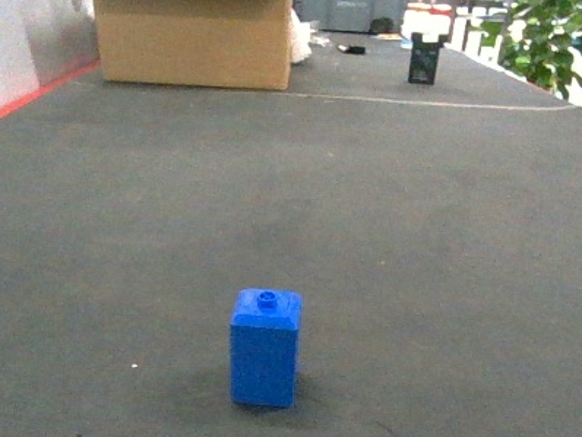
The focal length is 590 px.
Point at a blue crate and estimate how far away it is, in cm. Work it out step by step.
Pixel: (268, 316)
Edge pixels: (259, 406), (267, 289)
Size in pixels = √((267 - 259)² + (406 - 289)²) = 117 px
Actual size ≈ 8.4 cm
Distance from the camera = focal length × actual size / size in pixels = 590 × 8.4 / 117 = 42.4 cm
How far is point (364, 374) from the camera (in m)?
0.462
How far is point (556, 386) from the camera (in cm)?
46.1
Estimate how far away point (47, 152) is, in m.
0.932
